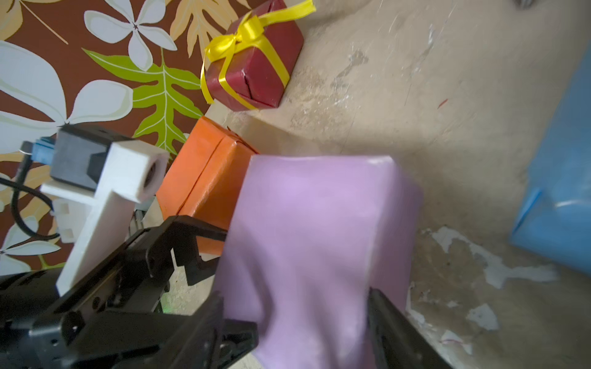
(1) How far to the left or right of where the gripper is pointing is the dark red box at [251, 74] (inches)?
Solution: left 2.5
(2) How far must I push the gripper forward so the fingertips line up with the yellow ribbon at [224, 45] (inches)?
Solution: 13.0
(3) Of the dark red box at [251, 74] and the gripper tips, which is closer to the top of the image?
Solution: the dark red box at [251, 74]
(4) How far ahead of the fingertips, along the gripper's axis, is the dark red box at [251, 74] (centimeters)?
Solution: 26.0
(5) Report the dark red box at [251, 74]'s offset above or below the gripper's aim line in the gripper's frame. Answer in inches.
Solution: up 3.4
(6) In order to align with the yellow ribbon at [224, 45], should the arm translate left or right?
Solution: left
